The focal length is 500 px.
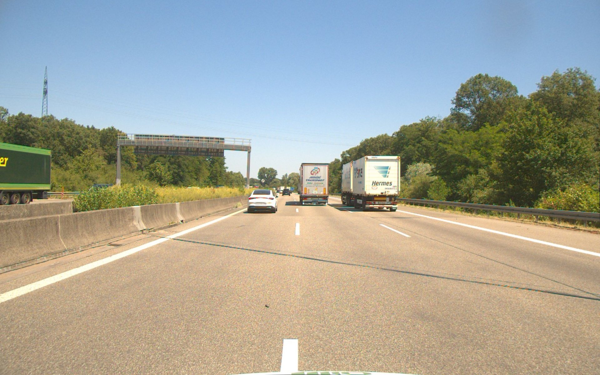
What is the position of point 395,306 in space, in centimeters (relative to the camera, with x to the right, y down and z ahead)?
(117, 151, 652)

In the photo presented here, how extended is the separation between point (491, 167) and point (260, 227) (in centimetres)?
3139

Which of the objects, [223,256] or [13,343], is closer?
[13,343]

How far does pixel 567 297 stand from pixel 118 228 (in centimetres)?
1177

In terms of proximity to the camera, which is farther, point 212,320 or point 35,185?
point 35,185

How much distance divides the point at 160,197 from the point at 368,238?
985 centimetres

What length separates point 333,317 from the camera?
6.00 m

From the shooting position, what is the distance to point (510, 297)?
714 cm

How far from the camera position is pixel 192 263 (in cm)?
1012

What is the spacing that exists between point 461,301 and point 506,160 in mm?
31537

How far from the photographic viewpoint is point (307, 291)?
7.54 m

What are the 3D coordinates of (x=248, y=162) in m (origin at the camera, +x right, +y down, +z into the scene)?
(-8.34, -3.06, 74.75)

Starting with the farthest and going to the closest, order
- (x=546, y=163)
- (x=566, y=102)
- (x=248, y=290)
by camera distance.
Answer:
(x=566, y=102), (x=546, y=163), (x=248, y=290)

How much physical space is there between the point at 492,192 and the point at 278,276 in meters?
33.5

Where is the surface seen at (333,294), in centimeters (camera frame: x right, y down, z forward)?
(41, 151, 726)

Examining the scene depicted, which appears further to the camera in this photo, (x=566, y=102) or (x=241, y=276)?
(x=566, y=102)

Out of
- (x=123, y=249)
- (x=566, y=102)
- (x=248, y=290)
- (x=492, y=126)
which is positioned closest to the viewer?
(x=248, y=290)

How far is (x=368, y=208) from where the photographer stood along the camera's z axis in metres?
35.5

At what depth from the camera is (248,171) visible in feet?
245

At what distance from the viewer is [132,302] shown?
656cm

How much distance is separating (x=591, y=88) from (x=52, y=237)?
7967 cm

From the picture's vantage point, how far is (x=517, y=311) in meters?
6.37

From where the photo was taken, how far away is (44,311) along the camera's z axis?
6190 mm
